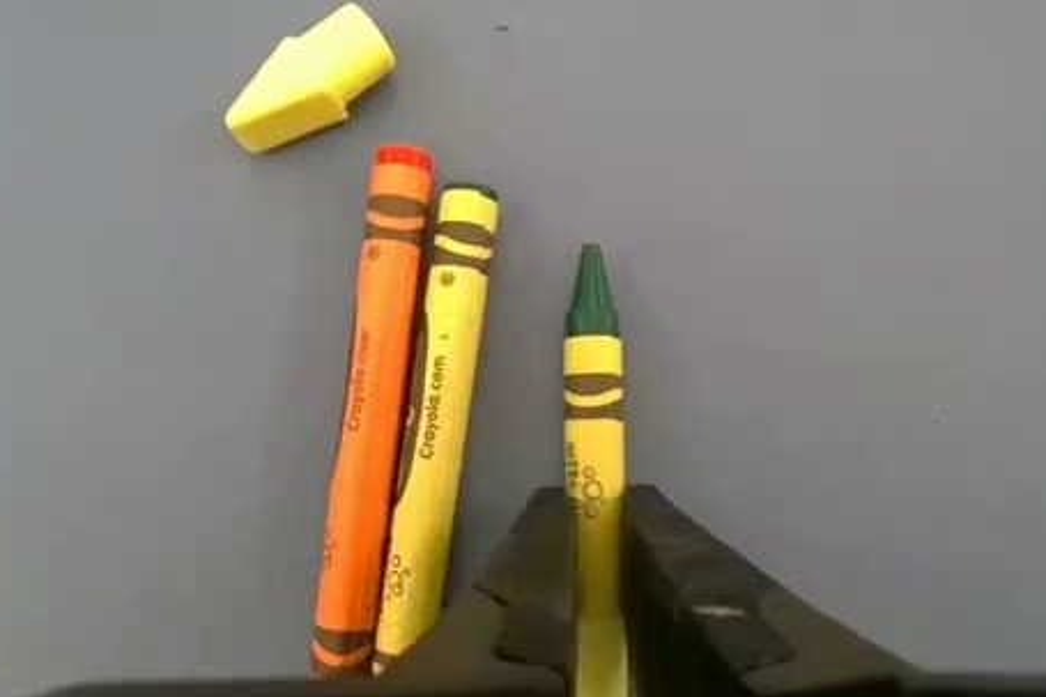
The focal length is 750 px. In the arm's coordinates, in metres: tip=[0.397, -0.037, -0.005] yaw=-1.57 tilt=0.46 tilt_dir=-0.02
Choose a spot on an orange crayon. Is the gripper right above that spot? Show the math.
Orange crayon: at (368, 415)
Where the gripper would land: (596, 538)
Offset right in the image ≈ -0.032 m
Offset up in the image ≈ 0.017 m
Image right, in the arm's axes = (cos(yaw), sin(yaw)) = (cos(-1.57), sin(-1.57)) = (0.001, -1.000)
Image up, in the arm's axes = (-sin(yaw), cos(yaw)) = (1.000, 0.001)
Move = offset right × image right + offset up × image up = -0.032 × (0.001, -1.000) + 0.017 × (1.000, 0.001) = (0.017, 0.032) m
Target = tip + move = (0.397, -0.037) + (0.017, 0.032) = (0.414, -0.005) m
Distance to move = √(0.017² + 0.032²) = 0.036 m
Lined up (within 0.02 m)? 0.036 ≥ 0.02, so no
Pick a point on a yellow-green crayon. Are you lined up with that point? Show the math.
Yellow-green crayon: at (594, 438)
Where the gripper would land: (596, 538)
Offset right in the image ≈ -0.001 m
Offset up in the image ≈ 0.014 m
Image right, in the arm's axes = (cos(yaw), sin(yaw)) = (cos(-1.57), sin(-1.57)) = (0.001, -1.000)
Image up, in the arm's axes = (-sin(yaw), cos(yaw)) = (1.000, 0.001)
Move = offset right × image right + offset up × image up = -0.001 × (0.001, -1.000) + 0.014 × (1.000, 0.001) = (0.014, 0.001) m
Target = tip + move = (0.397, -0.037) + (0.014, 0.001) = (0.411, -0.036) m
Distance to move = √(0.014² + 0.001²) = 0.014 m
Lined up (within 0.02 m)? 0.014 < 0.02, so yes
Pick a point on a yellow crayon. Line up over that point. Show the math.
Yellow crayon: at (431, 401)
Where the gripper would land: (596, 538)
Offset right in the image ≈ -0.023 m
Offset up in the image ≈ 0.019 m
Image right, in the arm's axes = (cos(yaw), sin(yaw)) = (cos(-1.57), sin(-1.57)) = (0.001, -1.000)
Image up, in the arm's axes = (-sin(yaw), cos(yaw)) = (1.000, 0.001)
Move = offset right × image right + offset up × image up = -0.023 × (0.001, -1.000) + 0.019 × (1.000, 0.001) = (0.019, 0.023) m
Target = tip + move = (0.397, -0.037) + (0.019, 0.023) = (0.416, -0.014) m
Distance to move = √(0.019² + 0.023²) = 0.030 m
Already lined up (within 0.02 m)? 0.030 ≥ 0.02, so no
